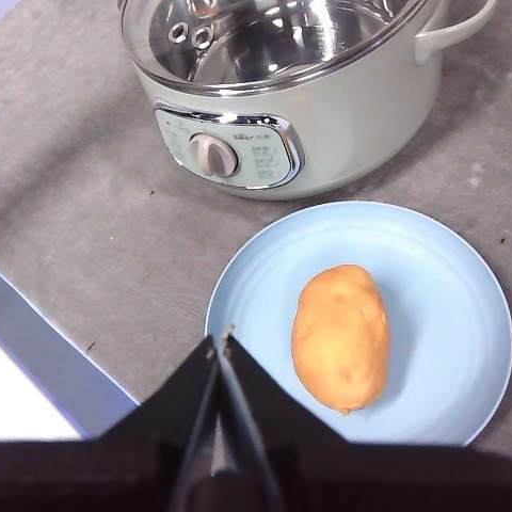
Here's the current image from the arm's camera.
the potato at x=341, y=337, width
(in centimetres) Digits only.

5.9

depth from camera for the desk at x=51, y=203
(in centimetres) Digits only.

50.9

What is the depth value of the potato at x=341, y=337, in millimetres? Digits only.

287

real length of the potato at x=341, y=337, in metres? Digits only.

0.093

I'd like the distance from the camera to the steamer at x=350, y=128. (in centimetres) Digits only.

33.9

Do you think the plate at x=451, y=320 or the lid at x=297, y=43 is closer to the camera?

plate

